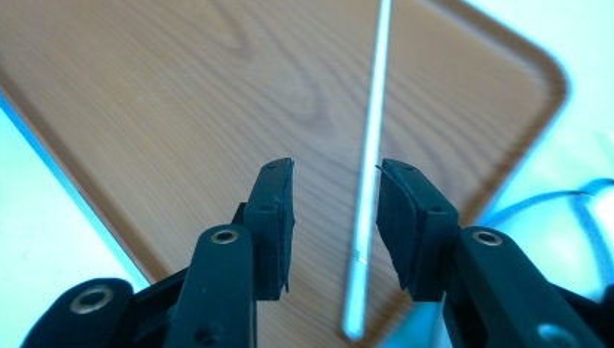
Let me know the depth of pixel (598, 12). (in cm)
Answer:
Around 24.8 centimeters.
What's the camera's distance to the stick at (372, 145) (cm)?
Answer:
Around 18.5 centimeters.
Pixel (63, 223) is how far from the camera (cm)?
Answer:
Around 15.8 centimeters.
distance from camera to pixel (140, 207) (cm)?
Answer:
Around 16.2 centimeters.
